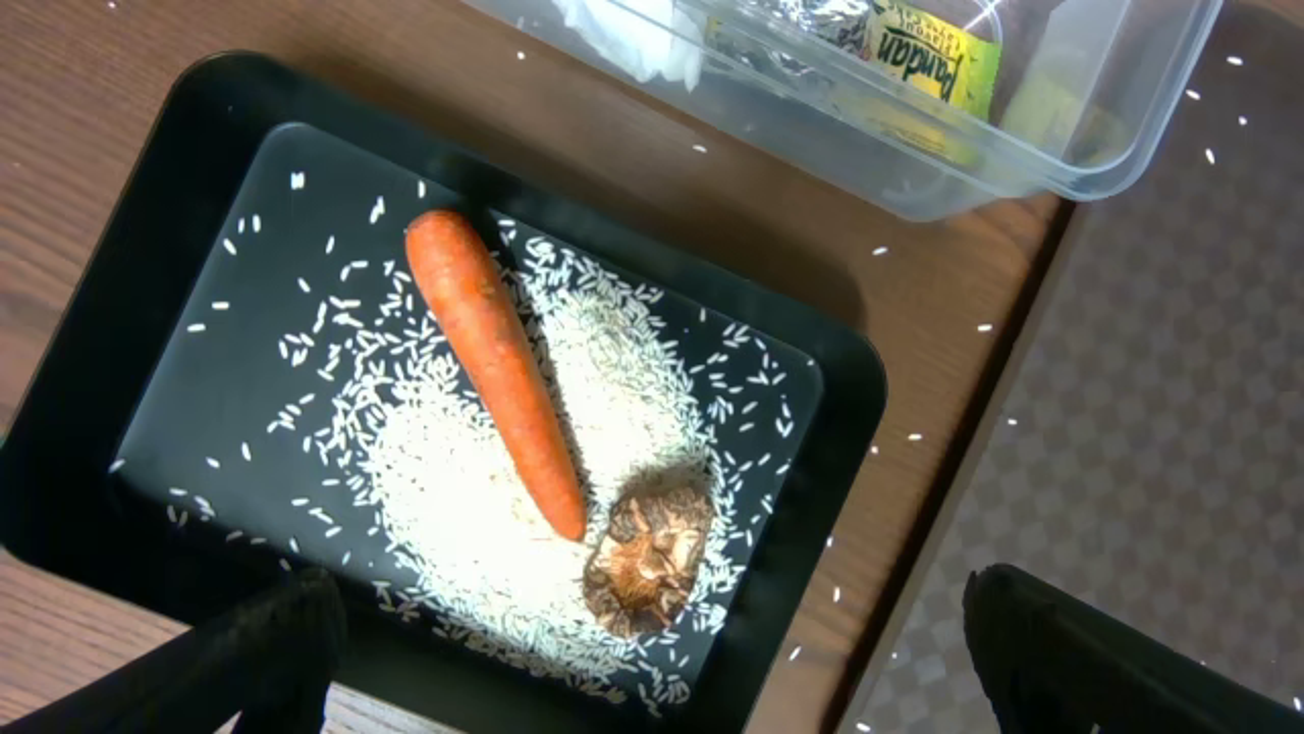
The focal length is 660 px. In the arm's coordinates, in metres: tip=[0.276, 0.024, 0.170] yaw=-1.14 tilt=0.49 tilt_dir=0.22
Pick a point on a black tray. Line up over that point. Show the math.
Black tray: pixel (147, 380)
Where the gripper would land: (604, 458)
Offset right in the picture: about -0.178 m
Offset up in the picture: about 0.030 m
Picture right, in the arm's axes = (cos(yaw), sin(yaw)) = (cos(-1.14), sin(-1.14)) = (0.418, -0.909)
Picture up, in the arm's axes = (-sin(yaw), cos(yaw)) = (0.909, 0.418)
Move = offset right * picture right + offset up * picture up = -0.178 * (0.418, -0.909) + 0.030 * (0.909, 0.418) = (-0.047, 0.174) m
Target = tip + move = (0.276, 0.024) + (-0.047, 0.174) = (0.229, 0.198) m
Distance to move = sqrt((-0.047)^2 + 0.174^2) = 0.180 m
Already lined up (within 0.02 m)? 0.180 >= 0.02, so no
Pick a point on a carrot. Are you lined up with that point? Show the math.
Carrot: pixel (451, 261)
Where the gripper would land: (604, 458)
Offset right in the picture: about -0.057 m
Offset up in the picture: about 0.074 m
Picture right, in the arm's axes = (cos(yaw), sin(yaw)) = (cos(-1.14), sin(-1.14)) = (0.418, -0.909)
Picture up, in the arm's axes = (-sin(yaw), cos(yaw)) = (0.909, 0.418)
Move = offset right * picture right + offset up * picture up = -0.057 * (0.418, -0.909) + 0.074 * (0.909, 0.418) = (0.043, 0.083) m
Target = tip + move = (0.276, 0.024) + (0.043, 0.083) = (0.319, 0.107) m
Distance to move = sqrt(0.043^2 + 0.083^2) = 0.093 m
Lined up (within 0.02 m)? 0.093 >= 0.02, so no
